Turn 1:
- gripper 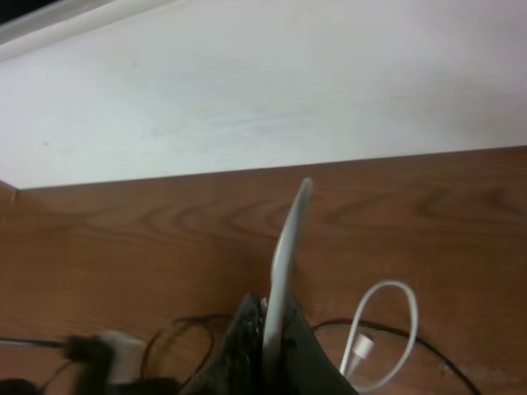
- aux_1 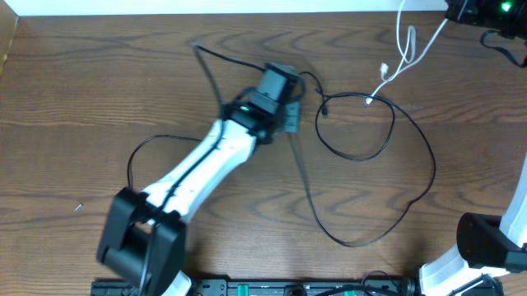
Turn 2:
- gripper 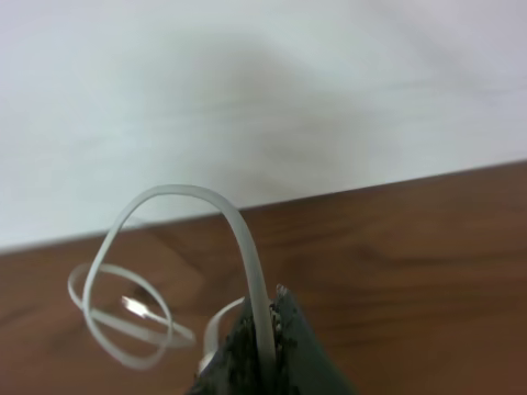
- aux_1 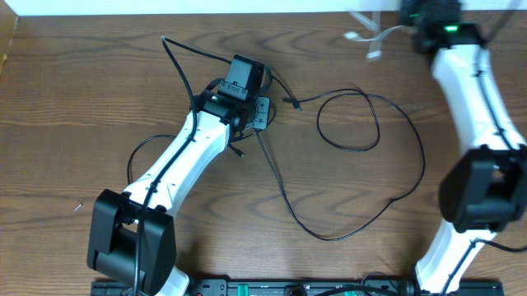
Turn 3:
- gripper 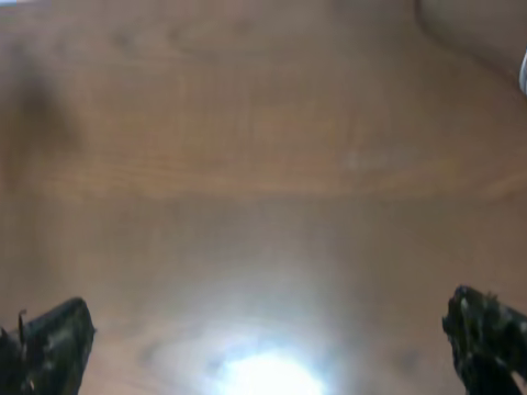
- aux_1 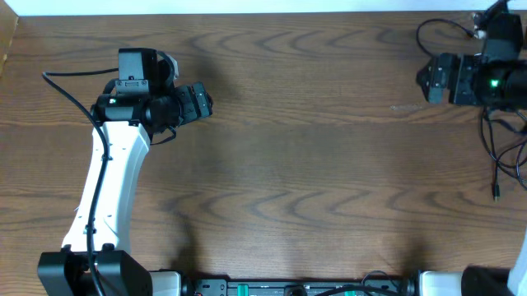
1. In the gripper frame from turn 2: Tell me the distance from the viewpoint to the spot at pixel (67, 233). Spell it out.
thirty-six centimetres
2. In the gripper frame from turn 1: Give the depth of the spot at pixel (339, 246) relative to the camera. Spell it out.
fifty-six centimetres
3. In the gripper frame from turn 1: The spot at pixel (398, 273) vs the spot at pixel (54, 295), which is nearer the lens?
the spot at pixel (398, 273)
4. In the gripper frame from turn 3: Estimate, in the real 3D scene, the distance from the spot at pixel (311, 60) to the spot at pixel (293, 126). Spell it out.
ten centimetres
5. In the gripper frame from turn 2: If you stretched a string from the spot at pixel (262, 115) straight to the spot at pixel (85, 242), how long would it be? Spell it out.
twenty-three centimetres
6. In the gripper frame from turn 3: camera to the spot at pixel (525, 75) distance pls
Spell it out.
forty-three centimetres
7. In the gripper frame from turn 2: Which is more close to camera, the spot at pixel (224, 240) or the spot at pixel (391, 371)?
the spot at pixel (391, 371)
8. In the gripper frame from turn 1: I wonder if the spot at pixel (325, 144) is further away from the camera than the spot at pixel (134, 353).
yes
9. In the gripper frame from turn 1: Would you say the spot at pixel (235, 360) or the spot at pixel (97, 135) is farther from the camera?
the spot at pixel (97, 135)
